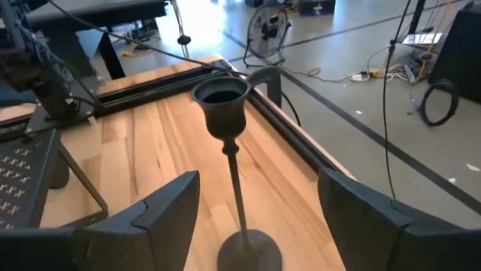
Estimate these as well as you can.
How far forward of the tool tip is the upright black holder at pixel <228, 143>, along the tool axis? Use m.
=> About 0.047 metres.
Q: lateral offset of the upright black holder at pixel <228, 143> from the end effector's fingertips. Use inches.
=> Left by 0.7 inches.
